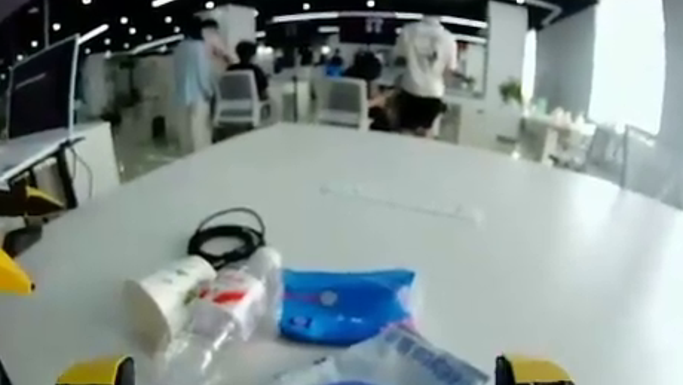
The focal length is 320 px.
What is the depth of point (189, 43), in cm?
264.6
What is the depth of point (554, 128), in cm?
246.0
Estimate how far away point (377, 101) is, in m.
2.53
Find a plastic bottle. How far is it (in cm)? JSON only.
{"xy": [238, 303], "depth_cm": 25.6}
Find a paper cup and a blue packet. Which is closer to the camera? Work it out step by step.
Paper cup: pixel (156, 301), depth ≈ 23.6 cm
Blue packet: pixel (330, 308), depth ≈ 29.8 cm
Compare the depths: 23.6 < 29.8
Answer: paper cup
